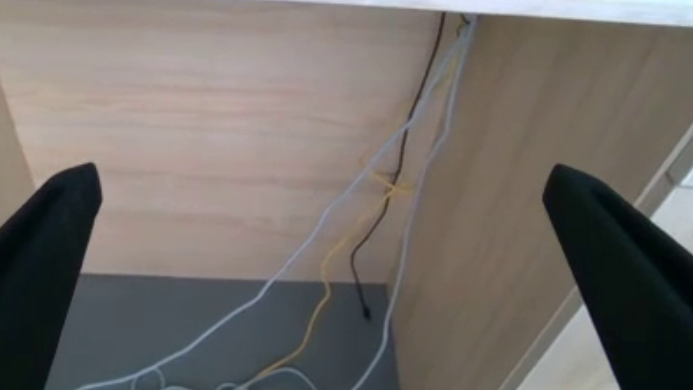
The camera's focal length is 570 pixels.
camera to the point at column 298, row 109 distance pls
94.2 cm.
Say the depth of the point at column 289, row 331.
126.1 cm.
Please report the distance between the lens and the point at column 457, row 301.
92.1 cm.
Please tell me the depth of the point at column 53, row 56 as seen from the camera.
82.9 cm.
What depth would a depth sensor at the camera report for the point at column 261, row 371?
119.3 cm.
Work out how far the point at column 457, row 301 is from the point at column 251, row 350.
51.7 cm.
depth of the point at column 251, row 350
121.9 cm.
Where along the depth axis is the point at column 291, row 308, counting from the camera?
129.5 cm.
